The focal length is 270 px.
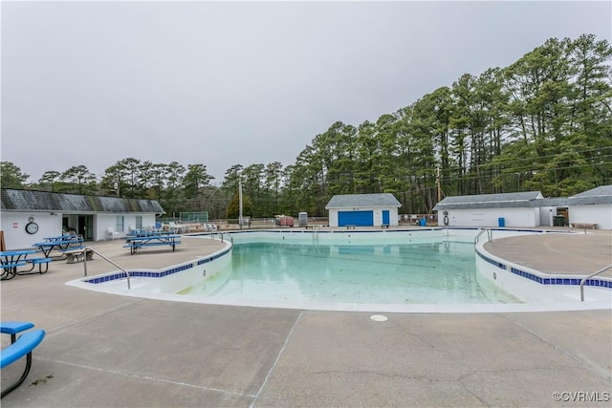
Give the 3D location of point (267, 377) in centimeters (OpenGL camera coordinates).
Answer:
(-32, -144, -225)

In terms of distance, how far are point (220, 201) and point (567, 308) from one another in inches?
1614

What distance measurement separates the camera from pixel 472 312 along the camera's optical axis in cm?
380

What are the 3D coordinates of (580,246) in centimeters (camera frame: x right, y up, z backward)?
(1063, -163, -1049)

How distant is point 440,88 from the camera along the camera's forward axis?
3338 centimetres

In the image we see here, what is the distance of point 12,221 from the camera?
41.3ft

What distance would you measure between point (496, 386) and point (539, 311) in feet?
8.29

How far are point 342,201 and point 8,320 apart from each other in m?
26.7

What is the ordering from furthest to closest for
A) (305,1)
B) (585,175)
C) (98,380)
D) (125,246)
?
(585,175)
(305,1)
(125,246)
(98,380)

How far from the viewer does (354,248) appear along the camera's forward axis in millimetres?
16688

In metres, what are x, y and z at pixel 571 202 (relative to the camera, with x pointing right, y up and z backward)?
(20.40, 0.15, -20.86)

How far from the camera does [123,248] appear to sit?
41.3 ft

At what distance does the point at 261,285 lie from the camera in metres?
8.94

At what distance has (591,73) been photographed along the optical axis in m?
25.4

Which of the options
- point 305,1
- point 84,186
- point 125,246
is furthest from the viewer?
point 84,186

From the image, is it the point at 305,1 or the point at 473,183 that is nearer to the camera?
the point at 305,1

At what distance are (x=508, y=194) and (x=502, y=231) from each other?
7630 millimetres

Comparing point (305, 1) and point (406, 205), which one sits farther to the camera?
point (406, 205)

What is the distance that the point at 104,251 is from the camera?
1159 centimetres

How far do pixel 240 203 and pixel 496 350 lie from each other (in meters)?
25.8

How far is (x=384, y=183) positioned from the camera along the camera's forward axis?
3497 cm

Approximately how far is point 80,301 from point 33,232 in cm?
1318

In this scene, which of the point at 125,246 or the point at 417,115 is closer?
the point at 125,246
